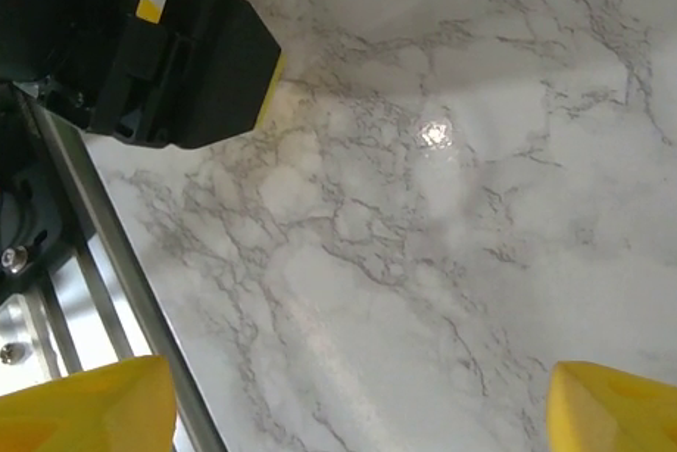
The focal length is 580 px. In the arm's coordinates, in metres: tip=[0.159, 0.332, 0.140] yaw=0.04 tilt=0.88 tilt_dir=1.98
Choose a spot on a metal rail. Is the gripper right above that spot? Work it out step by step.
Metal rail: at (108, 264)
Going straight down, the gripper lands at: (508, 392)
Offset right in the image ≈ -0.198 m
Offset up in the image ≈ 0.060 m
Image right, in the arm's axes = (cos(yaw), sin(yaw)) = (cos(0.04), sin(0.04)) = (0.999, 0.040)
Image up, in the arm's axes = (-sin(yaw), cos(yaw)) = (-0.040, 0.999)
Move = offset right × image right + offset up × image up = -0.198 × (0.999, 0.040) + 0.060 × (-0.040, 0.999) = (-0.200, 0.052) m
Goal = tip + move = (0.159, 0.332) + (-0.200, 0.052) = (-0.041, 0.384) m
Length of the move = √((-0.200)² + 0.052²) = 0.207 m
Lined up (within 0.02 m)? 0.207 ≥ 0.02, so no
